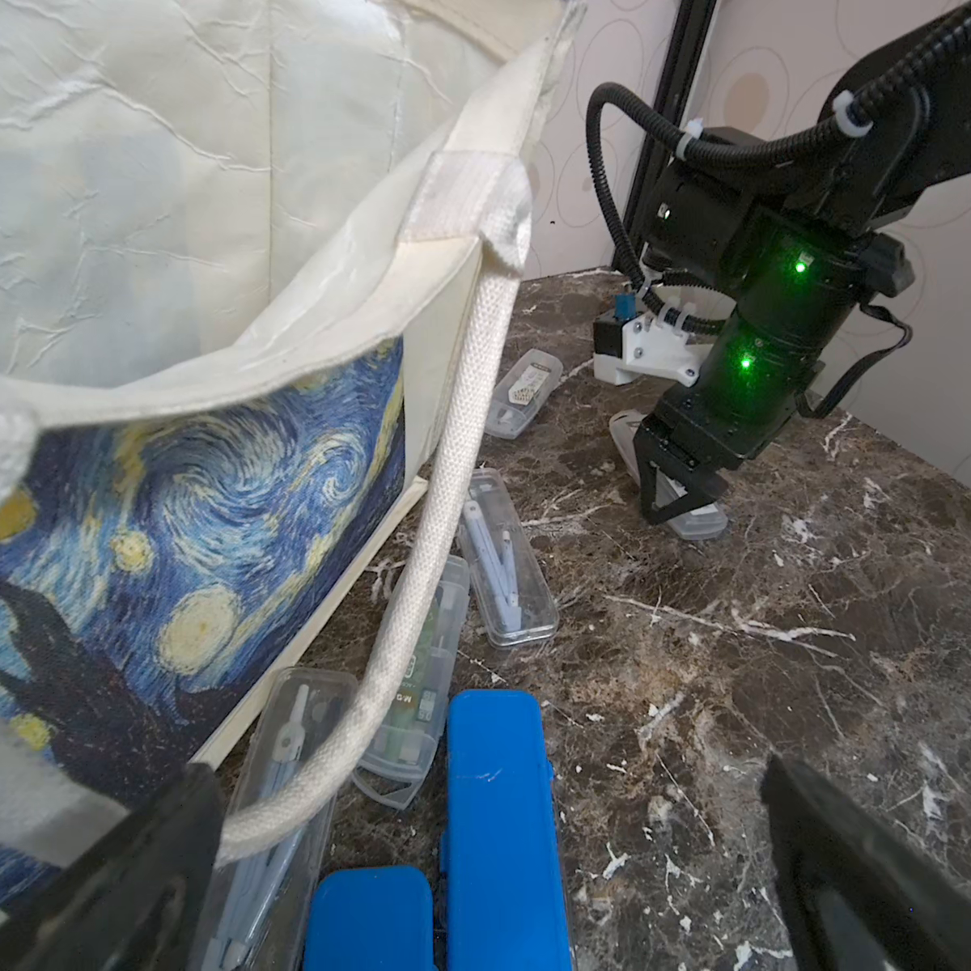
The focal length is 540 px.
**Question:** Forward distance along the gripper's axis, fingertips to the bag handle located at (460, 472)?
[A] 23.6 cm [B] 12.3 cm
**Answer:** B

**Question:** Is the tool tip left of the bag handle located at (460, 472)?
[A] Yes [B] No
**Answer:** B

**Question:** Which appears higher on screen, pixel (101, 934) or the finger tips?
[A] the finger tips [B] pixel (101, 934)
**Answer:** A

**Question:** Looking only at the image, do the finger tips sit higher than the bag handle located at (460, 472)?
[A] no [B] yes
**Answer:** A

